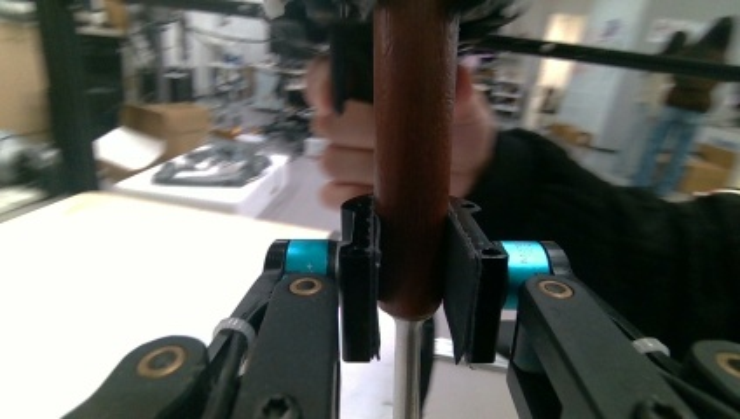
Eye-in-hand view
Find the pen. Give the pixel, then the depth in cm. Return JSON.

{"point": null, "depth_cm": null}

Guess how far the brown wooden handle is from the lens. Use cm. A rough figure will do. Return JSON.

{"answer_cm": 9}

